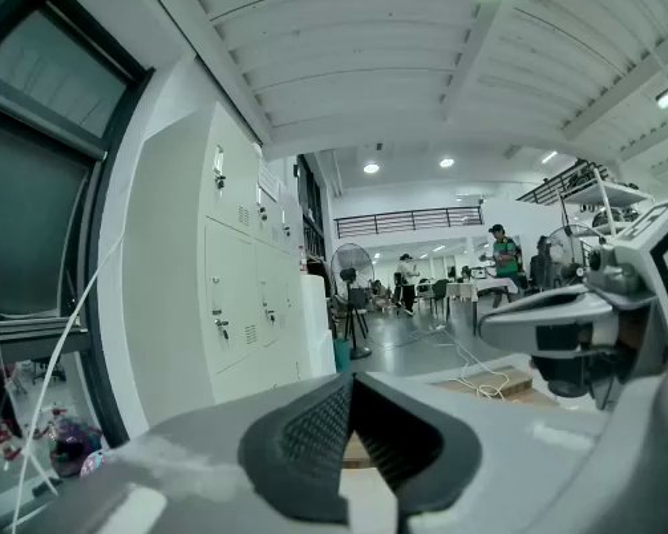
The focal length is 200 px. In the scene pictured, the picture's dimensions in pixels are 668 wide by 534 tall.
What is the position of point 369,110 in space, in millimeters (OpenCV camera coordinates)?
(348, -1614, 1739)

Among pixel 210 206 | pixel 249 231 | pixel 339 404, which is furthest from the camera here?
pixel 249 231

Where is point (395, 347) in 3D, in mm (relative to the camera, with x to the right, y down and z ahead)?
(820, 1095, 2526)

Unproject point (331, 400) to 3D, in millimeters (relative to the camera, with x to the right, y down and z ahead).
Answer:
(-2, 61, 82)

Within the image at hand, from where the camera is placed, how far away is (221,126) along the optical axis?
0.593m

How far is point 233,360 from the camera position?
559mm

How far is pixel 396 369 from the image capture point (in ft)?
6.229

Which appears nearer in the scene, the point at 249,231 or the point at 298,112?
the point at 249,231

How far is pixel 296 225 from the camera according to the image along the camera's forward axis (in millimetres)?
1428

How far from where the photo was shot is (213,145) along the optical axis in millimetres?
559

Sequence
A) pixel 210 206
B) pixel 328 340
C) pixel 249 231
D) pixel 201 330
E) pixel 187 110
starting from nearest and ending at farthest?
pixel 201 330 → pixel 210 206 → pixel 249 231 → pixel 187 110 → pixel 328 340

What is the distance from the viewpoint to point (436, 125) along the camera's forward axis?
65.01 inches

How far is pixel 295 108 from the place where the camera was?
167.1 centimetres

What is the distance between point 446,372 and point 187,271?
2076mm

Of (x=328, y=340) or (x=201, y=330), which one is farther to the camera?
(x=328, y=340)

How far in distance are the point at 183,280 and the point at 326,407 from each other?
576 millimetres

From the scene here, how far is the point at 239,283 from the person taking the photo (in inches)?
26.50

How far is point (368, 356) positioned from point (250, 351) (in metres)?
2.011

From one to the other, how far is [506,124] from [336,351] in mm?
3134

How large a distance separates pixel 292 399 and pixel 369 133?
2.248 meters

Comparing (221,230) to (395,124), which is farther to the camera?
(395,124)

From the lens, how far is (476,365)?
1553mm

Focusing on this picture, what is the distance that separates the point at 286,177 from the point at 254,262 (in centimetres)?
224.3
